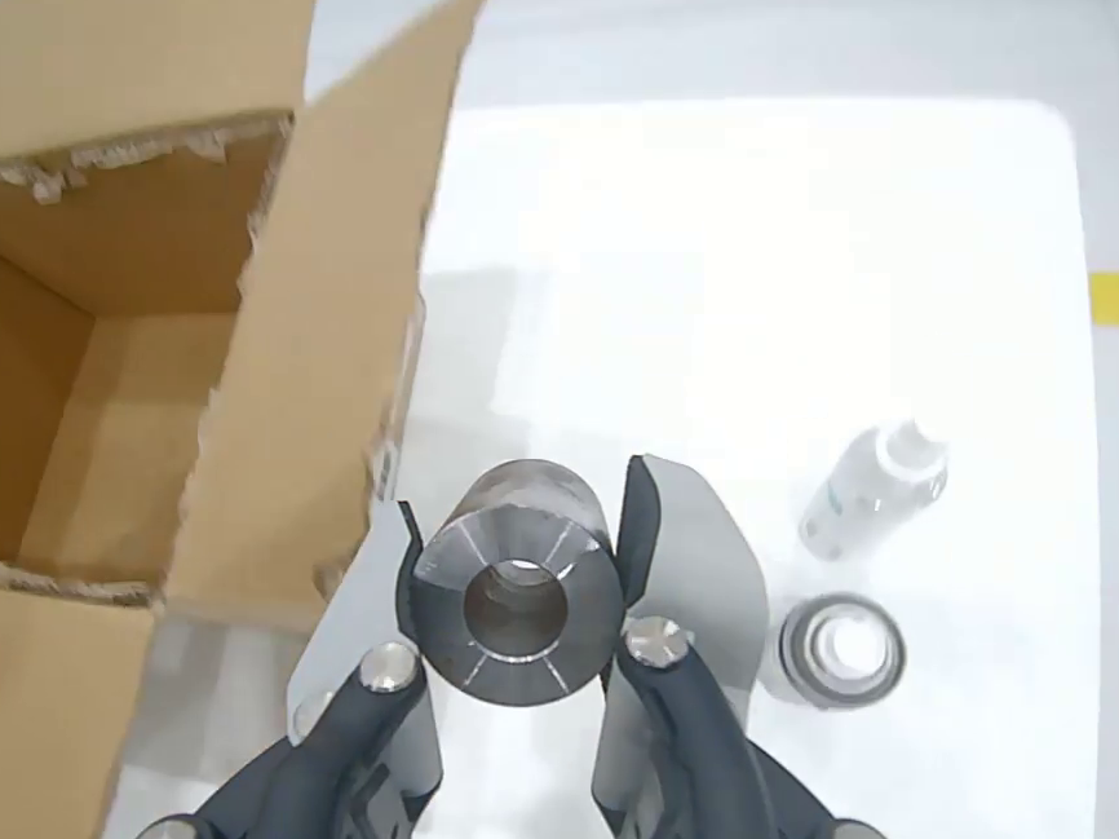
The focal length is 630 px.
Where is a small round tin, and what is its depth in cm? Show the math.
Position in the image: (839, 652)
Edge pixels: (779, 650), (905, 650)
Apparent size = 905 - 779 = 126 px
Real size ~ 4.4 cm
Distance = focal length * real size / apparent size = 630 * 4.4 / 126 = 22.0 cm
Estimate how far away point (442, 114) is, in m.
0.199
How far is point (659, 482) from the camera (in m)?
0.111
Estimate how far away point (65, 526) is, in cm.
43.5
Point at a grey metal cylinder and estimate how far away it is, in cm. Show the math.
Position in the image: (520, 605)
Edge pixels: (411, 599), (615, 571)
Apparent size = sqrt((615 - 411)**2 + (599 - 571)**2) = 206 px
Real size ~ 3.3 cm
Distance = focal length * real size / apparent size = 630 * 3.3 / 206 = 10.1 cm
